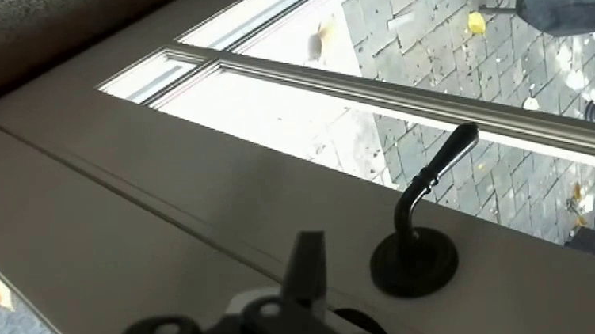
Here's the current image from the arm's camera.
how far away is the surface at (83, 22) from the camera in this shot The estimated depth of the surface at (83, 22) from the camera is 1.111 meters.
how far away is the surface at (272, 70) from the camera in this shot The estimated depth of the surface at (272, 70) from the camera is 0.804 meters.
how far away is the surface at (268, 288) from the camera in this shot The estimated depth of the surface at (268, 288) from the camera is 0.466 meters.
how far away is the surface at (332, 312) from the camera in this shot The estimated depth of the surface at (332, 312) from the camera is 0.425 meters.
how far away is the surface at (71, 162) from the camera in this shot The estimated depth of the surface at (71, 162) from the camera is 0.753 meters.
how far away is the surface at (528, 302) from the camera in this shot The estimated depth of the surface at (528, 302) from the camera is 0.375 meters.
